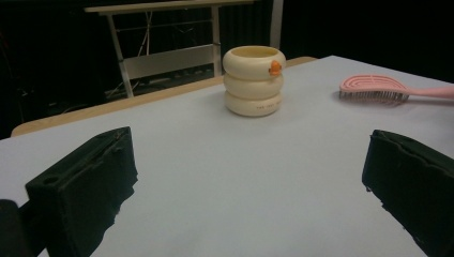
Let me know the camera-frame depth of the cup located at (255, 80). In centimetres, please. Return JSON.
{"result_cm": 36.0}
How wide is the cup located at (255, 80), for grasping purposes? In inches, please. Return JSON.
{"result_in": 3.7}
